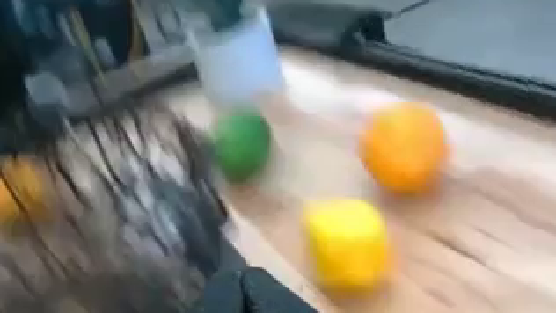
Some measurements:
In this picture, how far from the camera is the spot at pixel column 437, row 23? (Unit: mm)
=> approx. 3268 millimetres
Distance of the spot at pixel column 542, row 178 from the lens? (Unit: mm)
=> approx. 392 millimetres
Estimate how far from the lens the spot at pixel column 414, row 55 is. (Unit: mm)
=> approx. 586 millimetres
